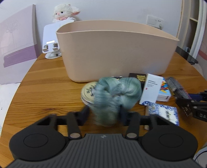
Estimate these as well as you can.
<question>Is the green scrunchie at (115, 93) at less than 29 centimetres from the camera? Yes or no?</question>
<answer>yes</answer>
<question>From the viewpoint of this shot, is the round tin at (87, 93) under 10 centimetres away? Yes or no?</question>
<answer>no</answer>
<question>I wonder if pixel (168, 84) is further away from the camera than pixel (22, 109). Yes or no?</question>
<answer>yes</answer>
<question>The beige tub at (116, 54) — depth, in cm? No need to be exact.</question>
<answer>approx. 17 centimetres</answer>
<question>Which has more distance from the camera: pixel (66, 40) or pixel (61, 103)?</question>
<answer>pixel (61, 103)</answer>
